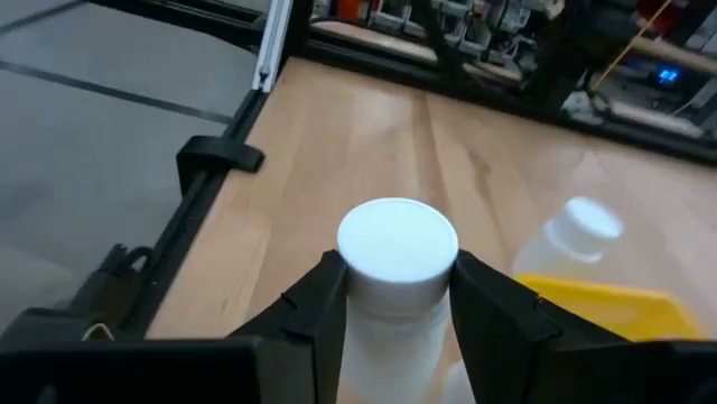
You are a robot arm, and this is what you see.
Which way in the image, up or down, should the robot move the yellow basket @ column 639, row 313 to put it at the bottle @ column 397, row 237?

up

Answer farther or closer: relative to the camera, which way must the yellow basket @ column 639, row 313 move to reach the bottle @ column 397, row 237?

closer

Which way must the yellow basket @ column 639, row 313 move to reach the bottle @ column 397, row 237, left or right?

left

